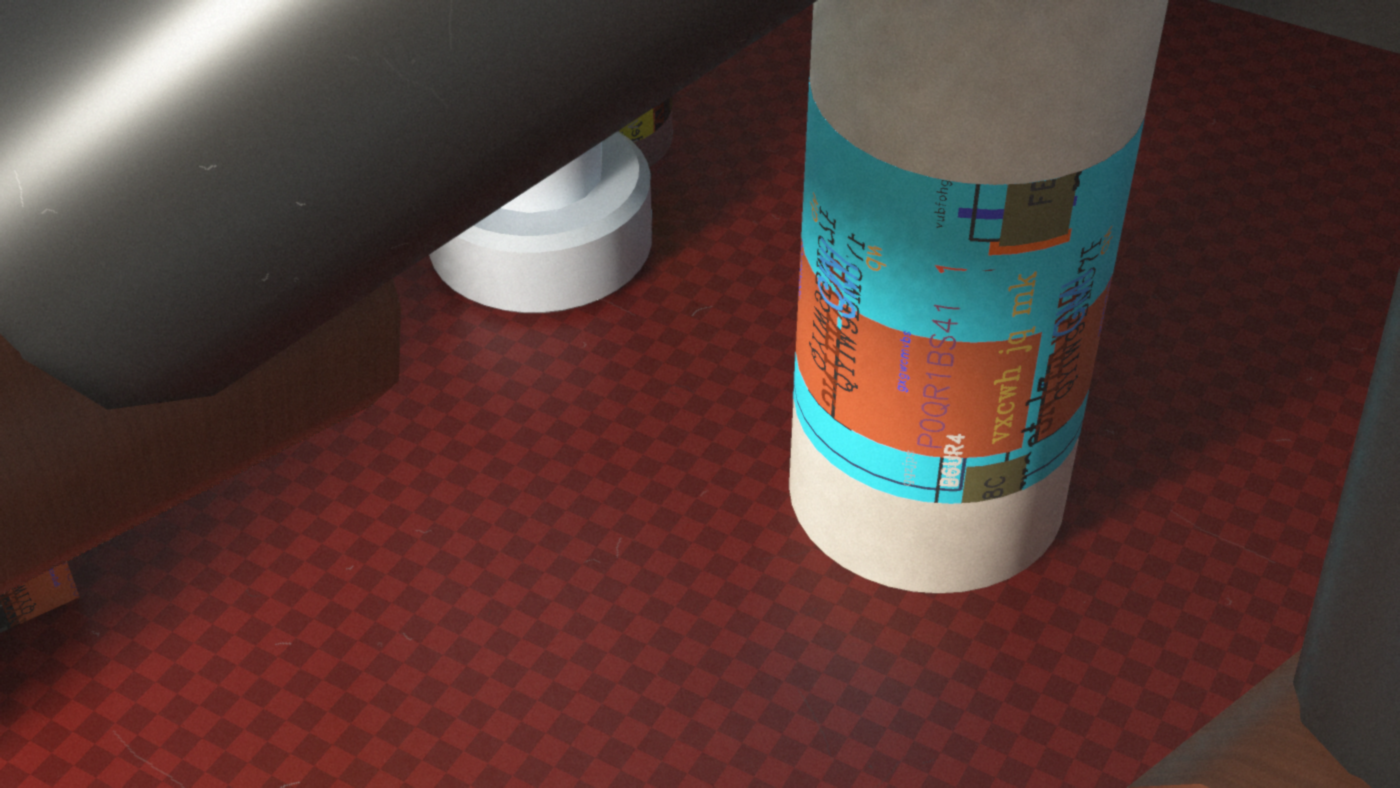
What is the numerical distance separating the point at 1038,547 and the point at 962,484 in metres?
0.053

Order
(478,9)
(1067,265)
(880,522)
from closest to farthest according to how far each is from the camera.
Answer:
1. (478,9)
2. (1067,265)
3. (880,522)

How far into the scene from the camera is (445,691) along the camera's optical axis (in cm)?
52.9

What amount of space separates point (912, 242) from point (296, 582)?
22.2 cm

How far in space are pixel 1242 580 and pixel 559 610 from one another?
209mm

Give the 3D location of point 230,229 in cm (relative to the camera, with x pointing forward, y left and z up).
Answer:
(23.0, 5.9, 2.1)

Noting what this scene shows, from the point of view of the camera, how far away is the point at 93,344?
24.8cm

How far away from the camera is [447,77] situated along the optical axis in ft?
0.692

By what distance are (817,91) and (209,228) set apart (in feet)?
0.865

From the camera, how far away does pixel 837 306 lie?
50.0cm

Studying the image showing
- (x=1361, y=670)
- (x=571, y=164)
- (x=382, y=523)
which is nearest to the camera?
(x=1361, y=670)

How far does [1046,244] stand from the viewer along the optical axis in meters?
0.465

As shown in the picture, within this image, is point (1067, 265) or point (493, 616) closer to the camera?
point (1067, 265)

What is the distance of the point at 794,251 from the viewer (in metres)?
0.674

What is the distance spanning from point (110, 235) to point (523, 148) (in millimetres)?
55

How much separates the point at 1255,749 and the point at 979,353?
0.201 metres

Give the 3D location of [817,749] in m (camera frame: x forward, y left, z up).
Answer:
(0.515, -0.033, -0.100)

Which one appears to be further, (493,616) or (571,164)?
(571,164)

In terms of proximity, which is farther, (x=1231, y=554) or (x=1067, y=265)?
(x=1231, y=554)

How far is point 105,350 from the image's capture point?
249 millimetres

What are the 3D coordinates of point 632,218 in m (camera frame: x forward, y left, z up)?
(0.640, 0.024, 0.061)

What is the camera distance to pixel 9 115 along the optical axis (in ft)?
0.762

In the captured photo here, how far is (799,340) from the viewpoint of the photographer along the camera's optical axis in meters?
0.536
